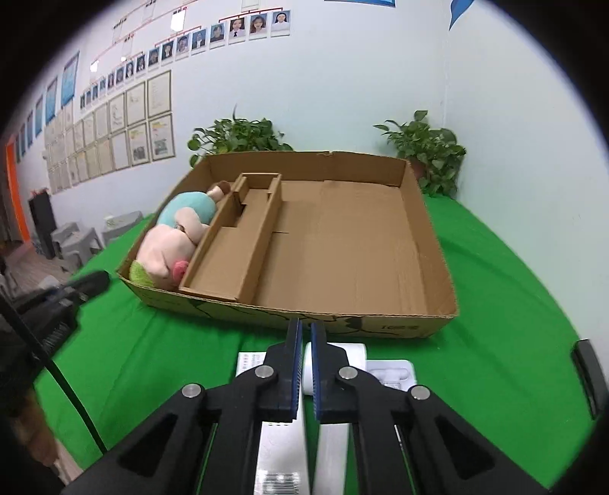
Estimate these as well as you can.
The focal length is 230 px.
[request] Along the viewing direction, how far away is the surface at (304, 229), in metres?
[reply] 0.392 m
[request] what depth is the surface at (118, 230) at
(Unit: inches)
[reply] 50.5 in
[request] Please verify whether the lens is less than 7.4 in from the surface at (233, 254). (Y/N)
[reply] N
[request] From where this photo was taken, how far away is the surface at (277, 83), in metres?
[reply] 1.047 m
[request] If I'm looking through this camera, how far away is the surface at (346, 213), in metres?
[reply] 0.419 m
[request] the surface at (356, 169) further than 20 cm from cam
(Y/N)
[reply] Y
